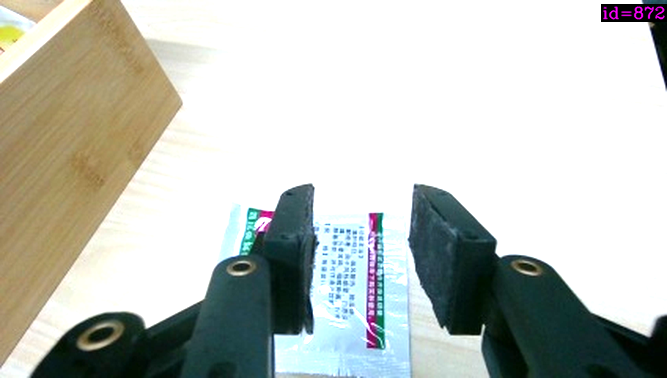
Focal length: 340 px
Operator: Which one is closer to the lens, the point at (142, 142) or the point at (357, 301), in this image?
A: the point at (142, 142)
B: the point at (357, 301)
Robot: B
